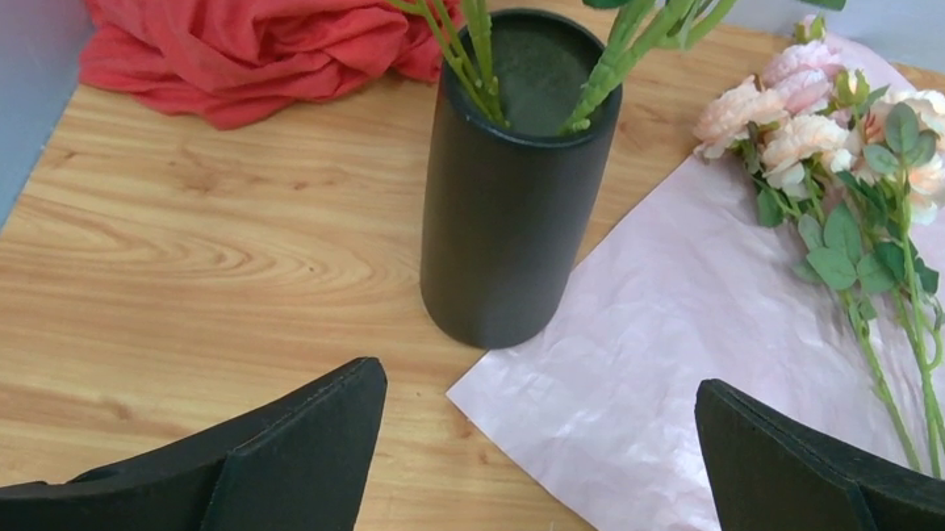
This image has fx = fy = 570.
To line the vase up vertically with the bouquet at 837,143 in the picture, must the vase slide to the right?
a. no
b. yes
b
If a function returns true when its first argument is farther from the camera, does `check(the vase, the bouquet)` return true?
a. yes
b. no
b
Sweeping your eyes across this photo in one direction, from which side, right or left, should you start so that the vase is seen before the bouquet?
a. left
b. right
a
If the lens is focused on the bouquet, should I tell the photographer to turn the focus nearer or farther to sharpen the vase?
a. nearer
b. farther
a
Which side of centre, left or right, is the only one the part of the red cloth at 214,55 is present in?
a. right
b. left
b
